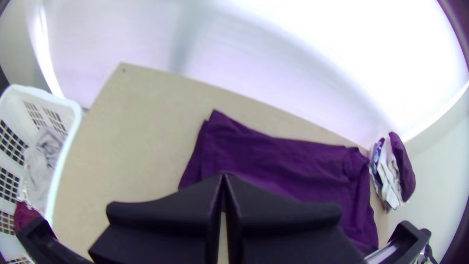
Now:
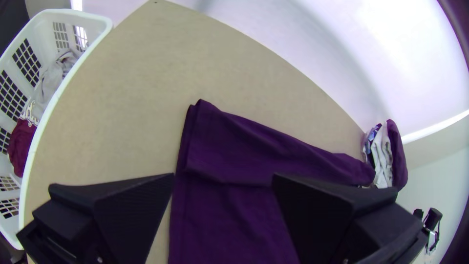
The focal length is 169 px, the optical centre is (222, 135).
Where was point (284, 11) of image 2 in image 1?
[272, 50]
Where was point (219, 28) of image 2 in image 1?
[202, 92]
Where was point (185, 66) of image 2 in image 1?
[174, 163]
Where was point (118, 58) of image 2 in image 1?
[98, 167]
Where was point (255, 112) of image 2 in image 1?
hidden
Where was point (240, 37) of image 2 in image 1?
[228, 98]
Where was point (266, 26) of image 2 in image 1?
[254, 71]
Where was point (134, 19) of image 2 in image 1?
[102, 102]
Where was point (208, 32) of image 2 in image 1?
[191, 103]
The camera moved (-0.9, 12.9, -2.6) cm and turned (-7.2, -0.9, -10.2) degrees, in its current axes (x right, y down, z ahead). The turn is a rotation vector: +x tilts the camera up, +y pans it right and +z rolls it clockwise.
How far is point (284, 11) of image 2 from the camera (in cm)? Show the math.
Match in image 1: (272, 50)
Lens distortion: too large to triangulate
Depth by eye ≈ 37.0 cm
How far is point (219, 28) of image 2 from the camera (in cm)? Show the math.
Match in image 1: (202, 92)
Lens distortion: too large to triangulate
Depth by eye ≈ 36.6 cm
